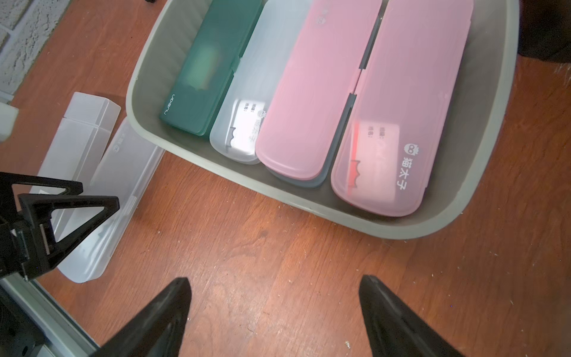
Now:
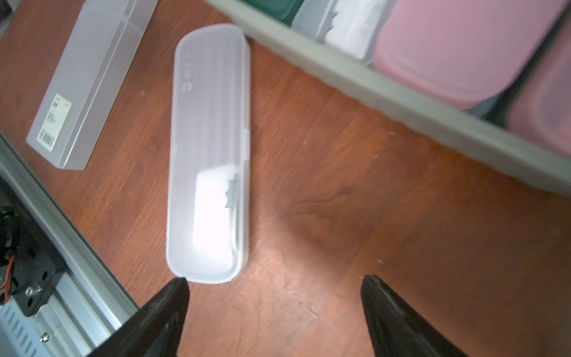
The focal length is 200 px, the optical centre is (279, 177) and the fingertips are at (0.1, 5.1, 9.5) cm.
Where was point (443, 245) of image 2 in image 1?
[326, 261]
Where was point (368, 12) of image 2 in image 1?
[253, 125]
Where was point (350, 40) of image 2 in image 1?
[245, 144]
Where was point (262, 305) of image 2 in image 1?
[213, 334]
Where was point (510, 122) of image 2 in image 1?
[330, 188]
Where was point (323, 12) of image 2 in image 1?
[227, 128]
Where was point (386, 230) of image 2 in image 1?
[291, 257]
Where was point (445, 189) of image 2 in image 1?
[321, 225]
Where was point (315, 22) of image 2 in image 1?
[223, 135]
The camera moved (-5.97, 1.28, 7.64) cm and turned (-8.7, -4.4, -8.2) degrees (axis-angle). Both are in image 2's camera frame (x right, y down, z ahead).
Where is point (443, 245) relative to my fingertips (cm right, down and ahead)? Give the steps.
Same point in image 1: (326, 261)
Lens distortion: small
Without the rotation = (326, 261) rotated by (8.7, 4.4, 8.2) degrees = (330, 235)
Parallax in x = 330 - 443 = -113 px
Pixels from centre = 330 - 279 = 51 px
Depth = (focal length * move right - pixels from centre * move ahead) / parallax = (200 * (-5.97) - 51 * 7.64) / (-113) = (-1194 - 389.64) / (-113) = -1583.64 / (-113) = 14.0 cm
Right of the camera ~ 11.5 cm
Down from the camera ~ 4.4 cm
Offset = (right, down, depth) - fingertips = (11.5, 4.4, 14.0) - (0.1, 5.1, 9.5) = (11.4, -0.7, 4.5) cm
Between the fingers? no
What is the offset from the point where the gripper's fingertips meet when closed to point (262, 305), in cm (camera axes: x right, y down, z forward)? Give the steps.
Same point in image 1: (213, 334)
Lens distortion: small
Without the rotation = (213, 334) rotated by (8.7, 4.4, 8.2) degrees = (218, 279)
Parallax in x = 218 - 262 = -44 px
Pixels from centre = 218 - 279 = -61 px
Depth = (focal length * move right - pixels from centre * move ahead) / parallax = (200 * (-5.97) - (-61) * 7.64) / (-44) = (-1194 - (-466.04)) / (-44) = -727.96 / (-44) = 16.5 cm
Right of the camera ~ -1.4 cm
Down from the camera ~ 9.9 cm
Offset = (right, down, depth) - fingertips = (-1.4, 9.9, 16.5) - (0.1, 5.1, 9.5) = (-1.5, 4.8, 7.0) cm
Between the fingers? no
